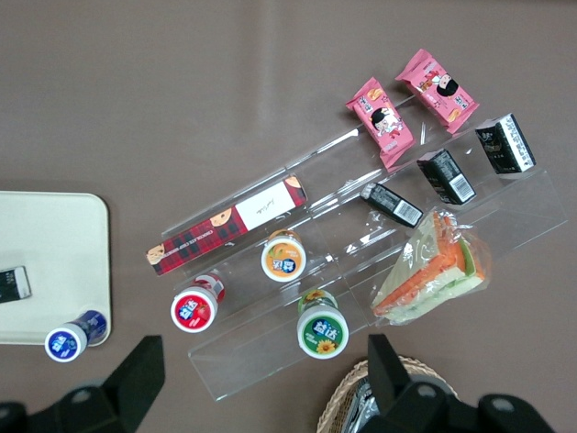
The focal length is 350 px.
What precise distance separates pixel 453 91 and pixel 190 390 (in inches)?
25.88

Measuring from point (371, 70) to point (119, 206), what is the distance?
478 millimetres

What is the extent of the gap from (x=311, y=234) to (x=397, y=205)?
0.185m

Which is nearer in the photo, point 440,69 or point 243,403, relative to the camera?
point 440,69

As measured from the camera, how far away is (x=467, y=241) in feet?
1.261

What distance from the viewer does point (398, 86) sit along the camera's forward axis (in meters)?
0.576

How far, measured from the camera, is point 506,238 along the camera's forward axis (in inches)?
23.60

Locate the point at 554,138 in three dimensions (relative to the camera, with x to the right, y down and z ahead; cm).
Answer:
(44.4, -13.0, 58.1)

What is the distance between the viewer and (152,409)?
631mm

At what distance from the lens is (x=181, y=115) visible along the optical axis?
1.913 feet

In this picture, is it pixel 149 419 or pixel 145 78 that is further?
pixel 149 419

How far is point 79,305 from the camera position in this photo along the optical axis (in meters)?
0.613

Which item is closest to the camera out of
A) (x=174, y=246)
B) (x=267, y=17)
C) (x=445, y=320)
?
(x=174, y=246)

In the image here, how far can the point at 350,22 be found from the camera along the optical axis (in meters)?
0.567

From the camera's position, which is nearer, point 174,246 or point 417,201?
point 174,246

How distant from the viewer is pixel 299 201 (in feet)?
1.597

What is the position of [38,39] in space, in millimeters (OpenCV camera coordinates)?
(-408, -288, 573)

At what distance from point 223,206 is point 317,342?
0.982 ft

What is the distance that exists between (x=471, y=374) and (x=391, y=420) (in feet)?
2.195

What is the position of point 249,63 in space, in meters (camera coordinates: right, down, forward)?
(-0.063, -0.249, 0.575)

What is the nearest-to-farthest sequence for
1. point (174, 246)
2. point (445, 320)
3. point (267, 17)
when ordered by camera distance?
1. point (174, 246)
2. point (267, 17)
3. point (445, 320)

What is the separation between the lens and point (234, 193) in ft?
1.950

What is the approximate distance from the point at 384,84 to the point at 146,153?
411 millimetres
